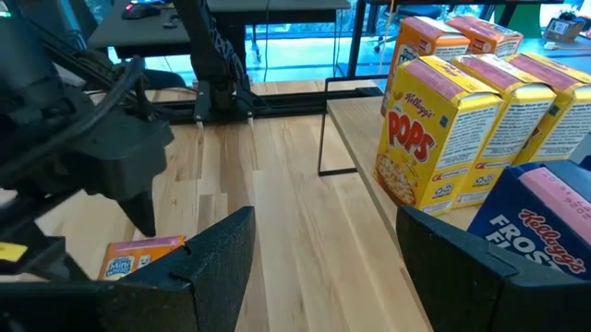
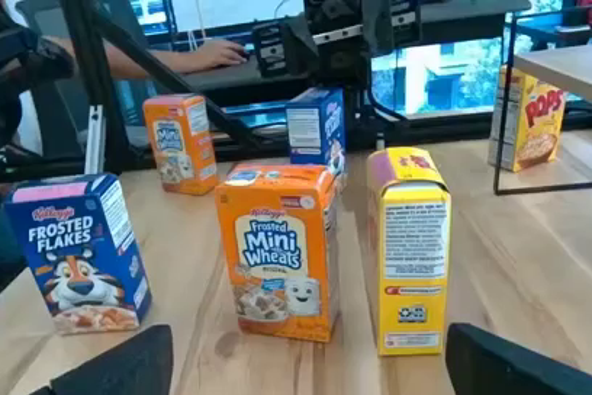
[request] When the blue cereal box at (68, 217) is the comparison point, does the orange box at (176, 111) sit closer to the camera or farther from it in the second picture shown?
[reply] farther
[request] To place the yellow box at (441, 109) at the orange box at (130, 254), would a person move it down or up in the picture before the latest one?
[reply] down
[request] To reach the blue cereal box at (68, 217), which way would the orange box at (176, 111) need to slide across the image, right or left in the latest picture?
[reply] left
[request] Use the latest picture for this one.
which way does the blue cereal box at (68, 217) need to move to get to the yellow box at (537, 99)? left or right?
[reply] right
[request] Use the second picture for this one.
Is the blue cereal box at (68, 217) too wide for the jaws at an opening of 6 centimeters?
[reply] yes
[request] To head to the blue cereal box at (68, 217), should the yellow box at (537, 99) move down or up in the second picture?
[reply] down
